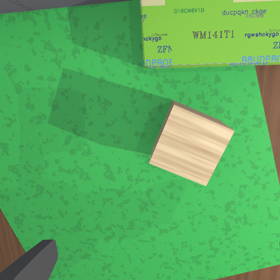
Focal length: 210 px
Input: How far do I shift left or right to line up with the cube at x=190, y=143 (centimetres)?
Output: right: 1.6 centimetres
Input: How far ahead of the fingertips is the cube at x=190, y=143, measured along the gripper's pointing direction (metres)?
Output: 0.057 metres
